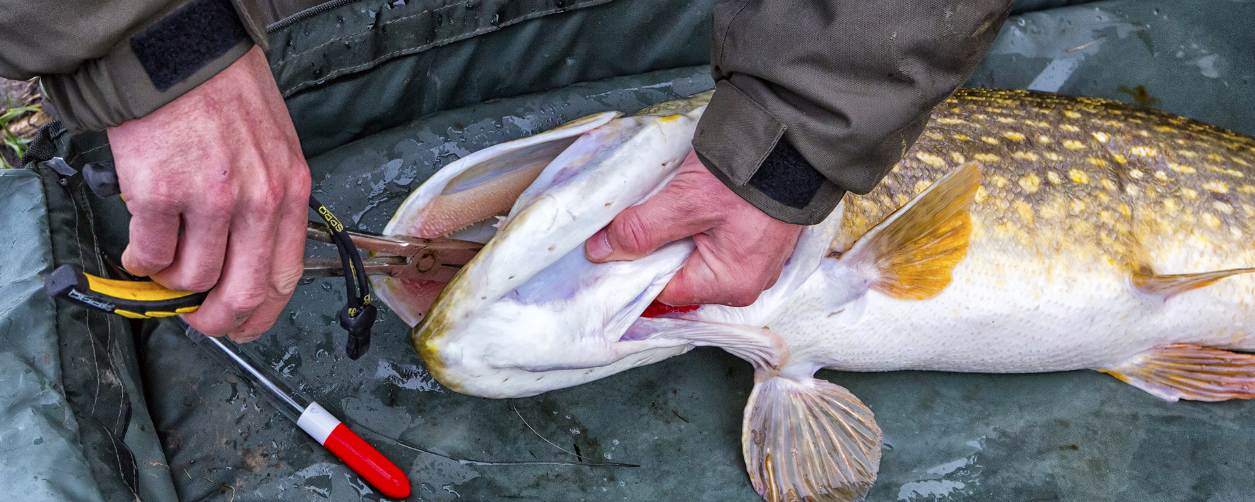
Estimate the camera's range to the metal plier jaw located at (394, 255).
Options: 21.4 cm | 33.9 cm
33.9 cm
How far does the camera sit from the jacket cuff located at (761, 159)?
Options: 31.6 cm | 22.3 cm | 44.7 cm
31.6 cm
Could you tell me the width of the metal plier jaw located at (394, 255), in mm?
17 mm
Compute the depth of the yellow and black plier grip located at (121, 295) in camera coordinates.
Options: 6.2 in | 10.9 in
10.9 in
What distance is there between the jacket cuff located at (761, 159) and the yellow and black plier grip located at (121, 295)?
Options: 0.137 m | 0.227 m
0.227 m
